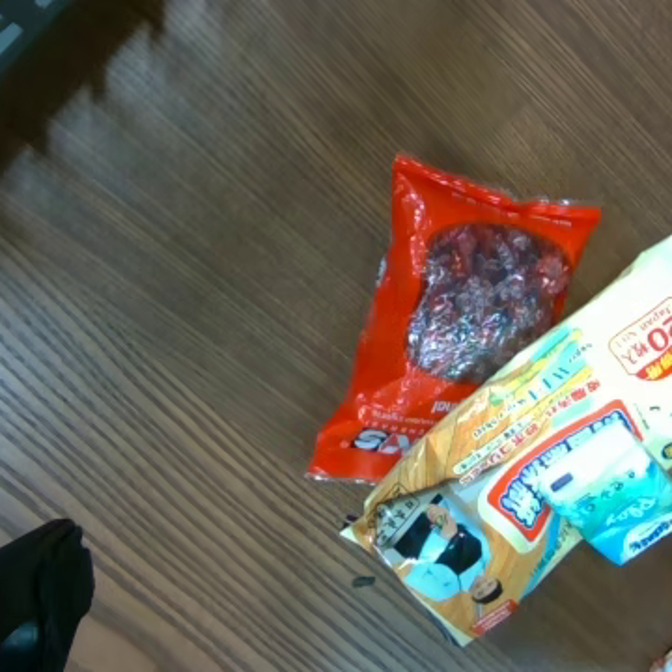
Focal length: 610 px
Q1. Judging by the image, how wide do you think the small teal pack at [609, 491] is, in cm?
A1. 4.9cm

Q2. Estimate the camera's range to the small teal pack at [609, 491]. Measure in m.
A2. 0.295m

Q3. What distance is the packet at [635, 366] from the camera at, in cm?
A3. 28.4cm

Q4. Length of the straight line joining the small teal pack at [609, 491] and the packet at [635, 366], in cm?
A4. 6.3cm

